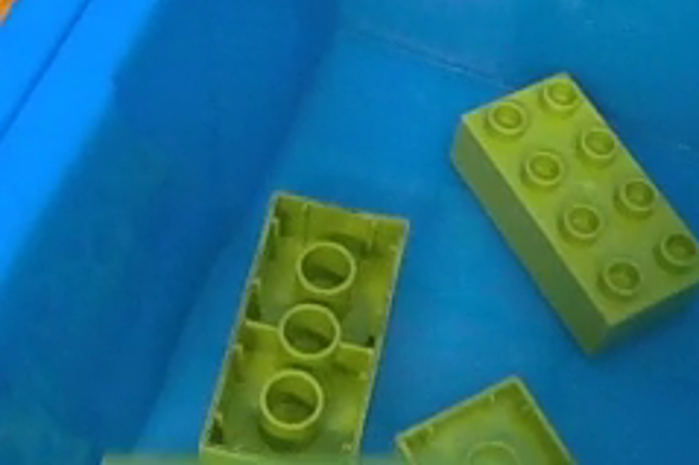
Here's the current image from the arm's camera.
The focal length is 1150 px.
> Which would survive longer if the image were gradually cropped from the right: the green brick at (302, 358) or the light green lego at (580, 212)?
the green brick
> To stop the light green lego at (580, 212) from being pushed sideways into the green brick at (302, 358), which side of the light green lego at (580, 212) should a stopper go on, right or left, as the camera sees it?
left
